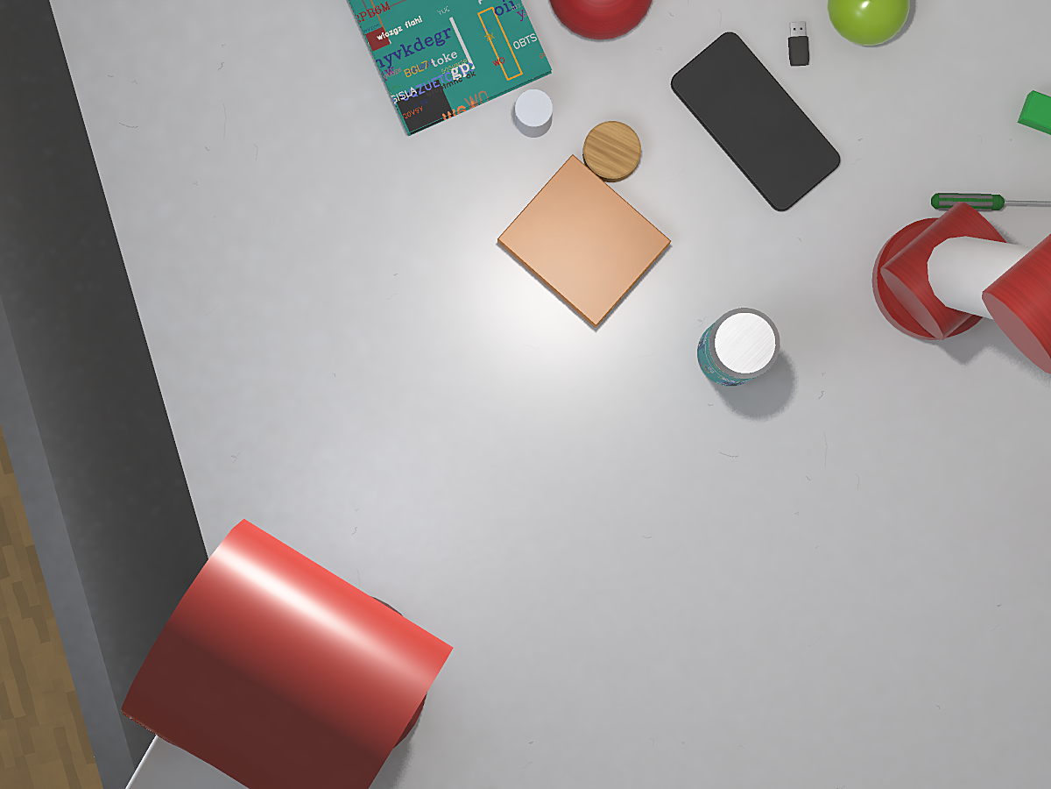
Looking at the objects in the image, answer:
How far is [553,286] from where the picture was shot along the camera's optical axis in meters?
1.89

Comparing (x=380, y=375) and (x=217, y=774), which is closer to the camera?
(x=217, y=774)

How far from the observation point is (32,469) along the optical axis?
1.37 m

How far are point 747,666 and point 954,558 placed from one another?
18.6 centimetres

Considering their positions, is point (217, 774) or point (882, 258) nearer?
point (217, 774)

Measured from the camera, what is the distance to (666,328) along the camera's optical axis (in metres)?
1.92

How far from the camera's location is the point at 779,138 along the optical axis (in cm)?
191.7

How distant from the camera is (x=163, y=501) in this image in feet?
5.78

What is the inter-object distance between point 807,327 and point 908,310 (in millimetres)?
94

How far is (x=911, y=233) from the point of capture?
188.7 centimetres

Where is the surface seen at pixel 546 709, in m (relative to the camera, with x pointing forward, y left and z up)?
(1.907, -0.017, -0.250)

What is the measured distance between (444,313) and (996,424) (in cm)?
44.9

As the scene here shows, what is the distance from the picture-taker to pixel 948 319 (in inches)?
71.05

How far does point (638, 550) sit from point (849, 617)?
0.18 m

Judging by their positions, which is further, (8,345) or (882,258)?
(882,258)

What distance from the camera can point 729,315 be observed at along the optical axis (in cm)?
178.7

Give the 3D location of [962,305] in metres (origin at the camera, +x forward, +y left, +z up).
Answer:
(1.741, -0.316, 0.064)
